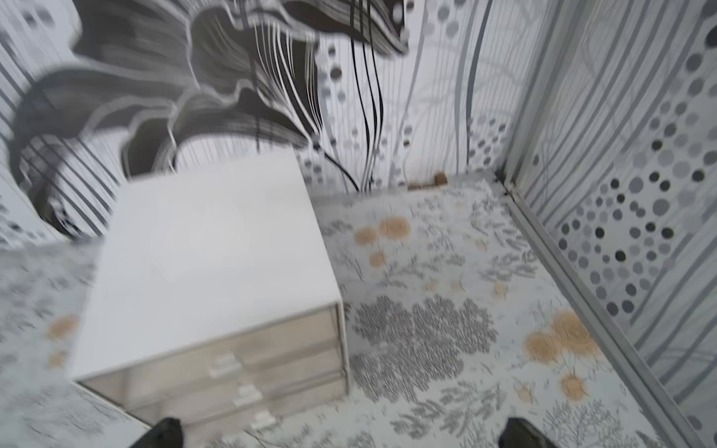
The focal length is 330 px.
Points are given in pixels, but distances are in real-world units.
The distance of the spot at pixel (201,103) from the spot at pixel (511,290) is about 402 mm.
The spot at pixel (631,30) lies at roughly 354 mm from the camera.
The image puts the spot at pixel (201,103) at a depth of 386 mm.
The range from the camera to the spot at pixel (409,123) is 463 mm.
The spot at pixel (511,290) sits 370 mm from the camera.
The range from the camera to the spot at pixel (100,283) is 213 mm.
